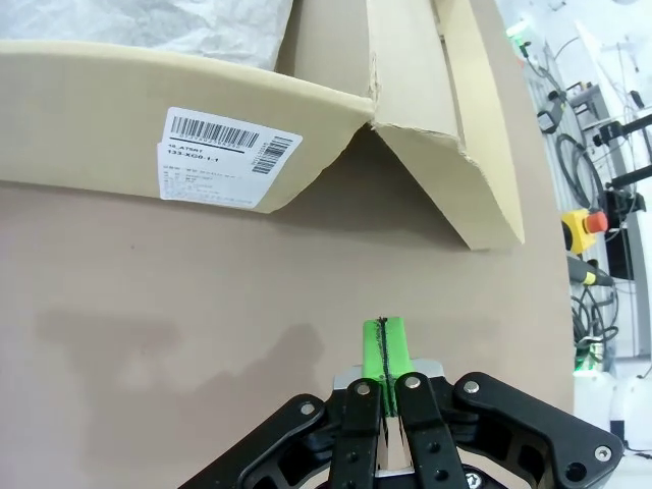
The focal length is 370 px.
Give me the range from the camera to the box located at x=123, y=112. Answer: 10.5 centimetres
